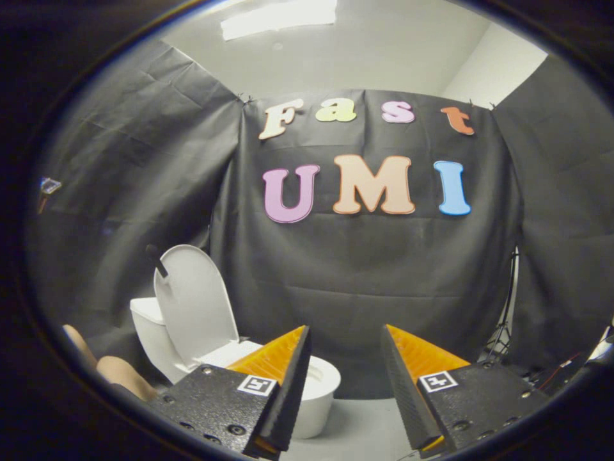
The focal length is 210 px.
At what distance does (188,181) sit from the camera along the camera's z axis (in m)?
0.809

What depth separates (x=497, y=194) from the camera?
0.606 m

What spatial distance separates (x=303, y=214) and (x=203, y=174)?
556 mm

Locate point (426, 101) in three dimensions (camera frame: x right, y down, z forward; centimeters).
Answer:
(60.7, -85.2, 78.3)

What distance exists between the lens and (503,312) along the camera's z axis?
1.765 ft

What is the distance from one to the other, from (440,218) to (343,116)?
2.436ft

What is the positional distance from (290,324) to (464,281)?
73.5 centimetres

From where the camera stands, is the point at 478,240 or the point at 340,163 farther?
the point at 340,163

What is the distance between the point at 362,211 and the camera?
0.781m

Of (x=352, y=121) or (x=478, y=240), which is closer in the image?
(x=478, y=240)

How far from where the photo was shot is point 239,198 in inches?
36.96

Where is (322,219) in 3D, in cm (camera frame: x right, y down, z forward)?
(5.9, -5.1, 82.0)

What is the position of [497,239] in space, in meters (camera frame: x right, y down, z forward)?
(0.810, 0.042, 0.601)

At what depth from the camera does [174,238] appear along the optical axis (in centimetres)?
73.2

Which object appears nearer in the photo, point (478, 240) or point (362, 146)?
point (478, 240)

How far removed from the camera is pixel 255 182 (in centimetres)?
93.8

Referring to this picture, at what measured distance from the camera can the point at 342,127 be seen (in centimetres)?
87.8

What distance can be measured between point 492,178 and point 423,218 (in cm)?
44.5

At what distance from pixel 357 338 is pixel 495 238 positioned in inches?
30.14

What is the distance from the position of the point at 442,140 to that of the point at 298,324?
1153 mm

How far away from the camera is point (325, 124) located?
2.973 feet
